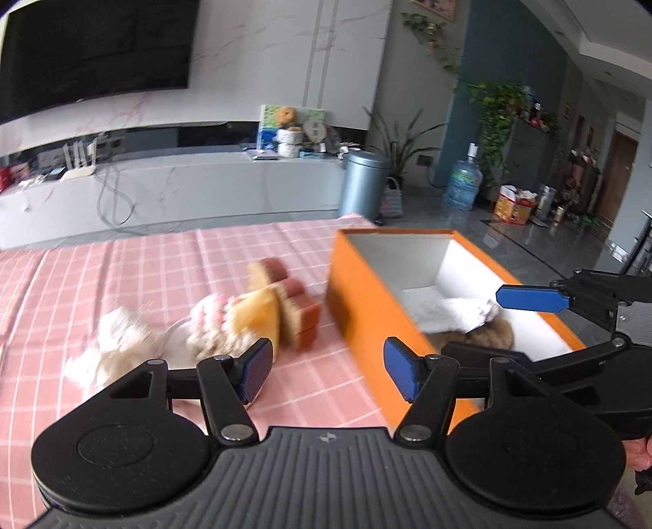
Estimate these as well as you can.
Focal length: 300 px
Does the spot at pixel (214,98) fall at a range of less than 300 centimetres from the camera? yes
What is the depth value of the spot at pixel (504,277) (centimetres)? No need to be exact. approx. 38 centimetres
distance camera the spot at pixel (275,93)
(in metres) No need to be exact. approx. 1.53 metres
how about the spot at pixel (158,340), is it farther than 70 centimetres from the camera no
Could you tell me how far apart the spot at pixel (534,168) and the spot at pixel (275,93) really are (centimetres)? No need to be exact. approx. 263 centimetres
